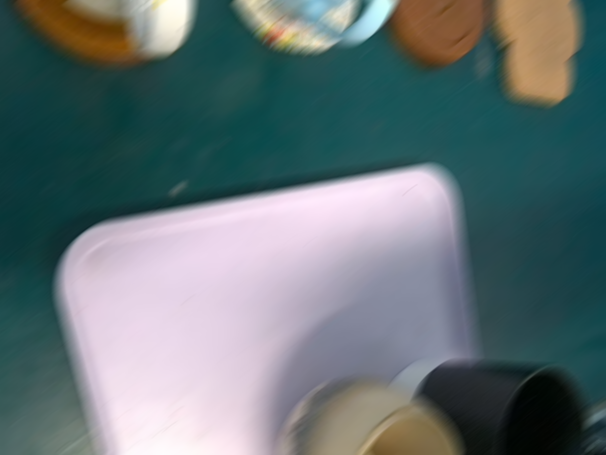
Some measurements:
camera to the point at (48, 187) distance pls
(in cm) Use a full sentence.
The distance from the camera to the point at (48, 187) is 21.8 centimeters.
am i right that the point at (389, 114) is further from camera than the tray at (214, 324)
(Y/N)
Y.
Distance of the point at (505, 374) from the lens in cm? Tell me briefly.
The camera depth at the point at (505, 374) is 26.5 centimeters.
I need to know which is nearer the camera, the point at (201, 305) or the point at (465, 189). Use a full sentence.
Of the point at (201, 305) and the point at (465, 189), the lower depth value goes to the point at (201, 305).
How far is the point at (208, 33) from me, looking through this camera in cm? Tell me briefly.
The point at (208, 33) is at a depth of 28.0 centimeters.
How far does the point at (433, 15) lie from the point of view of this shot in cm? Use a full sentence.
Along the camera's viewing axis, the point at (433, 15) is 37.2 centimeters out.
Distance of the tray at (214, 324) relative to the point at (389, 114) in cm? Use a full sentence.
distance from the point at (389, 114) to the tray at (214, 324) is roughly 20.9 centimeters
